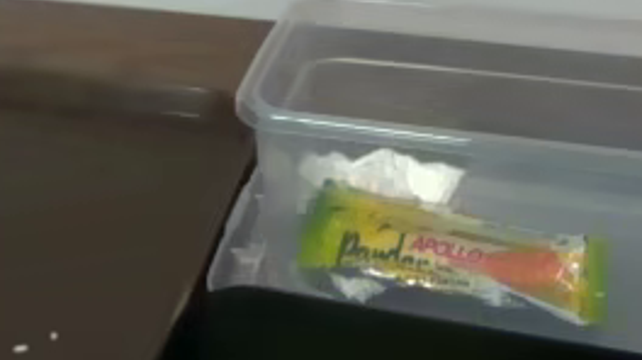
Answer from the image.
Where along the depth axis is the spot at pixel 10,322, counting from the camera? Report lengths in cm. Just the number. 33.3
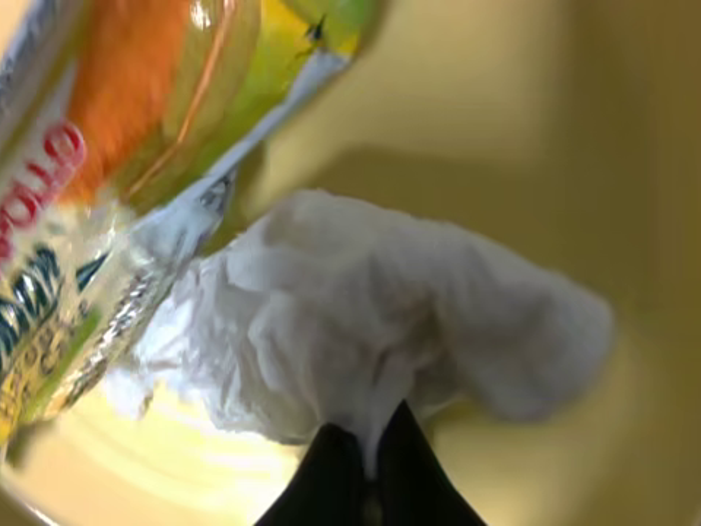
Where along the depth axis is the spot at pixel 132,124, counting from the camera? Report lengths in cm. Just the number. 8.0
